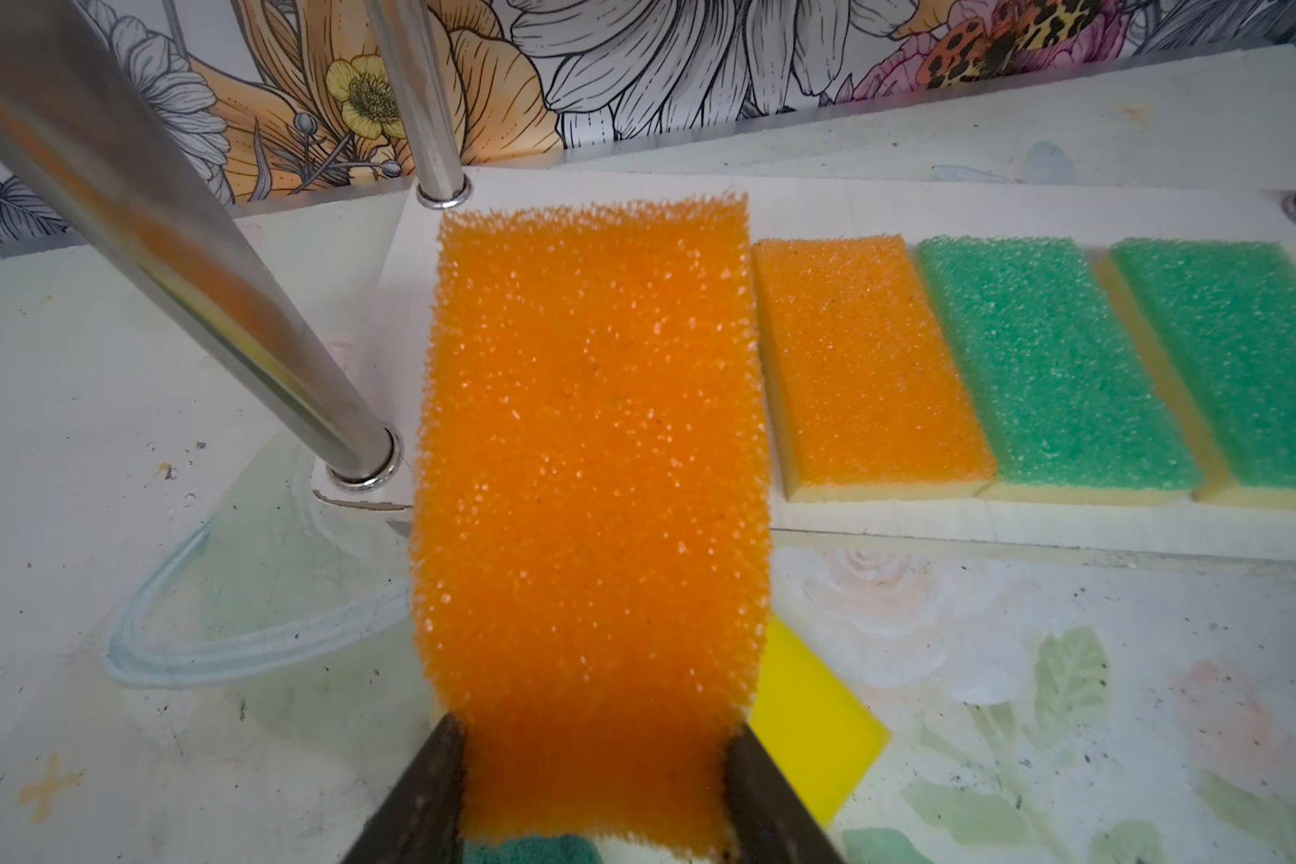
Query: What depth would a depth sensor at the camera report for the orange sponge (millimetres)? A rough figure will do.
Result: 102
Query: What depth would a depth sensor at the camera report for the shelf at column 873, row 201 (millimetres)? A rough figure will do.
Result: 282
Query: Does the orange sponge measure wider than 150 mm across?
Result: no
